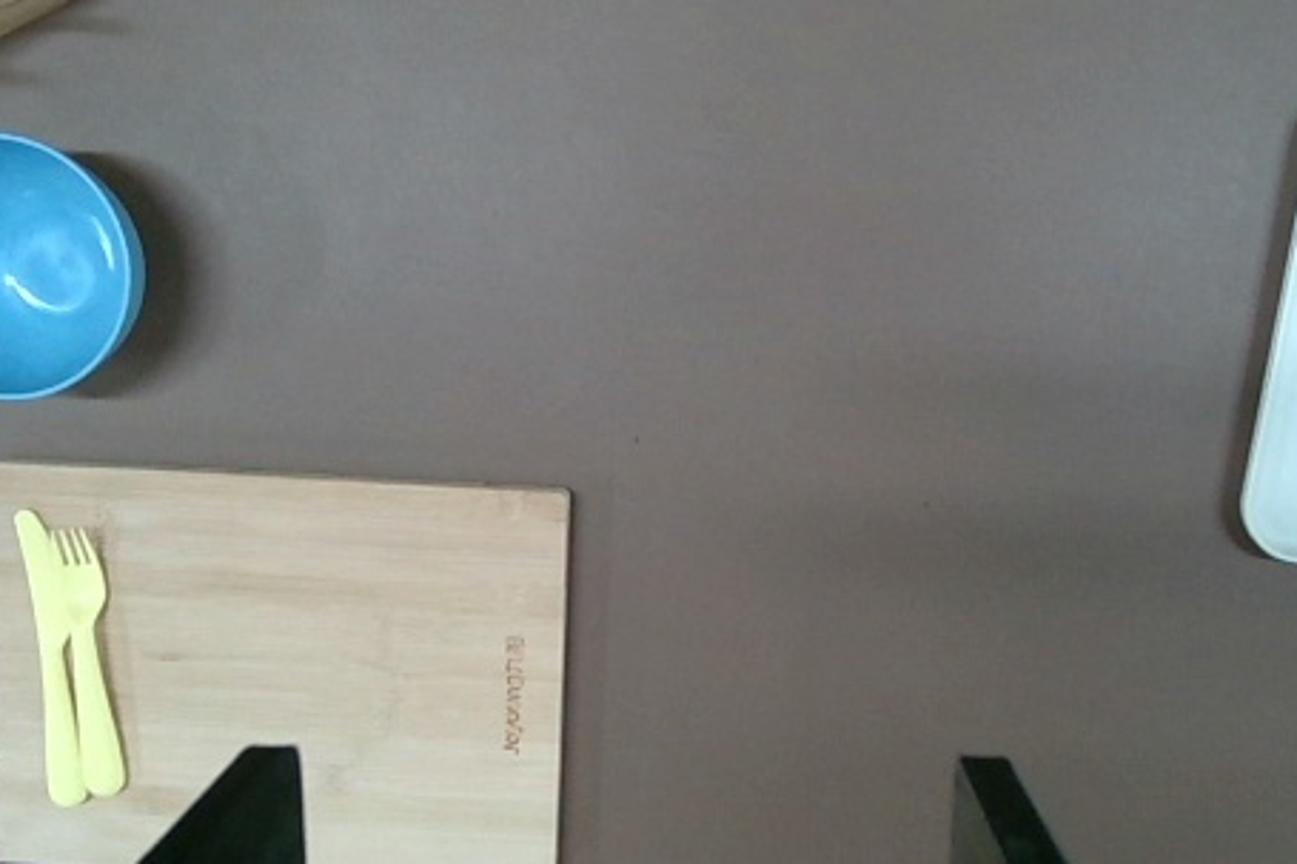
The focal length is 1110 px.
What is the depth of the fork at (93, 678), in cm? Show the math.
Actual size ≈ 15.5 cm
Edges: (74, 529), (109, 795)
Size in pixels = sqrt((109 - 74)^2 + (795 - 529)^2) = 268 px
Distance from the camera = focal length * actual size / size in pixels = 1110 * 15.5 / 268 = 64.2 cm
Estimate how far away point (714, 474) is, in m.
0.624
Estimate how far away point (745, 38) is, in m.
0.595
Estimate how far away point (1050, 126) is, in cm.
60.2
